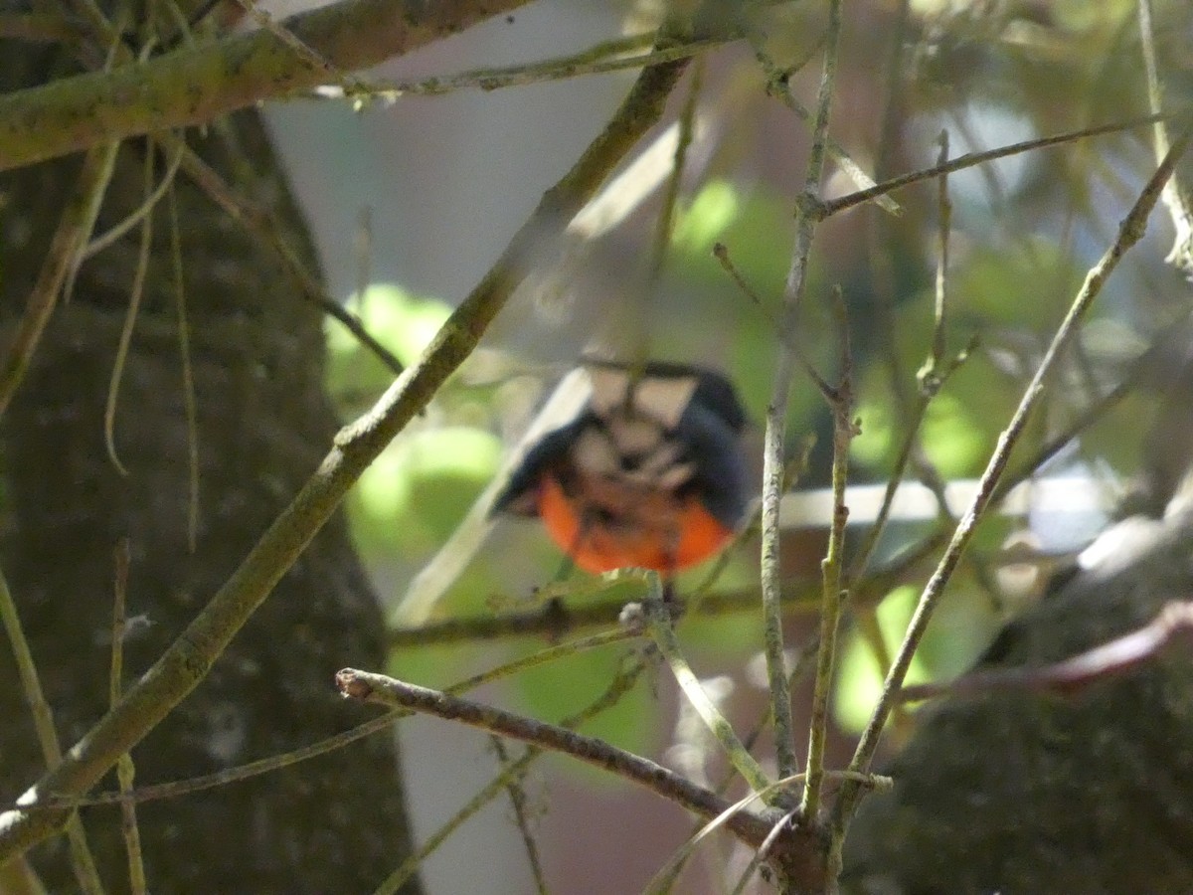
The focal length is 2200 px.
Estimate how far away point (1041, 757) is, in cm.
83.5
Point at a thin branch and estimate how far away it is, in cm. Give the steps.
Pixel: (339, 738)
Edge pixels: (34, 809), (634, 632)
Size in pixels = √((634 − 34)² + (809 − 632)²) = 626 px
Actual size ≈ 16.8 cm
Distance = focal length × actual size ÷ size in pixels = 2200 × 16.8 ÷ 626 = 59.0 cm
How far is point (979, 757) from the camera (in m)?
0.846
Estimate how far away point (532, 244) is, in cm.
66.8
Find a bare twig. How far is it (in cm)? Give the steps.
Pixel: (831, 580)
Edge pixels: (812, 823), (841, 298)
Size in pixels = √((841 − 812)² + (823 − 298)²) = 526 px
Actual size ≈ 12.4 cm
Distance = focal length × actual size ÷ size in pixels = 2200 × 12.4 ÷ 526 = 51.9 cm
